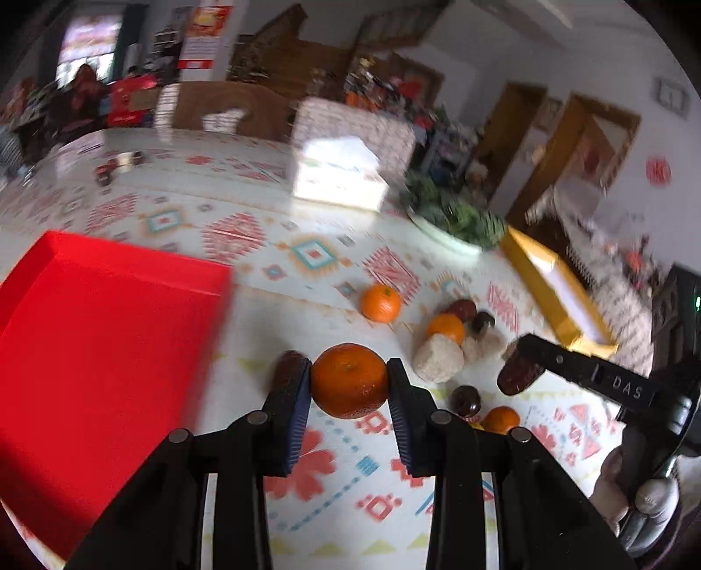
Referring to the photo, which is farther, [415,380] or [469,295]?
[469,295]

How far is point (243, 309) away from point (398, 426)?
0.164m

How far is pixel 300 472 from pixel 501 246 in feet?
1.938

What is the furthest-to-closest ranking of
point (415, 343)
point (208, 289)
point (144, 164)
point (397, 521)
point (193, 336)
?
point (144, 164)
point (415, 343)
point (208, 289)
point (193, 336)
point (397, 521)

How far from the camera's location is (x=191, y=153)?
40.5 cm

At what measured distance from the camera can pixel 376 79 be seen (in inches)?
89.60

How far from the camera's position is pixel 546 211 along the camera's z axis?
145.4 centimetres

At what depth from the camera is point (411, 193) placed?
46.0cm

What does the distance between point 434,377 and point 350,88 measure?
9.514 ft

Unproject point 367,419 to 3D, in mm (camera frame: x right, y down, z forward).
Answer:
(13, 88, 177)

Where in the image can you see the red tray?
(101, 333)

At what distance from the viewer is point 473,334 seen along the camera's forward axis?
28.3 centimetres

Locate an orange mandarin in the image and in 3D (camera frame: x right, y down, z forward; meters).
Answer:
(348, 380), at (0.000, 0.034, 0.104)

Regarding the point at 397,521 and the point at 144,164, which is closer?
the point at 397,521

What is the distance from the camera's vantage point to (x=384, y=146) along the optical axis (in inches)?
32.43

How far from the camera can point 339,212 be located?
0.381m

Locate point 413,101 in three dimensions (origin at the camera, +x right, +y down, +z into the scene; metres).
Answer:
(0.729, -2.217, 2.441)

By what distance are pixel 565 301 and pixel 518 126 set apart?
341.7 centimetres

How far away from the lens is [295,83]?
271.6cm
